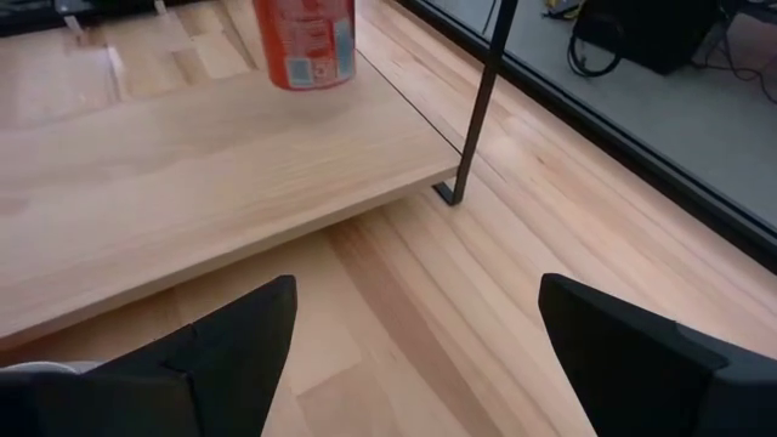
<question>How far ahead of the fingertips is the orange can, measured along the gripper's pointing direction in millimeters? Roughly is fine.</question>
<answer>215 millimeters.</answer>
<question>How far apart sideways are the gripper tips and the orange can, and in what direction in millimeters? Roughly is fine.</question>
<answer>68 millimeters left.</answer>
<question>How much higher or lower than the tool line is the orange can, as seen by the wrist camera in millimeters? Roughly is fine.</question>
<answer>88 millimeters up.</answer>
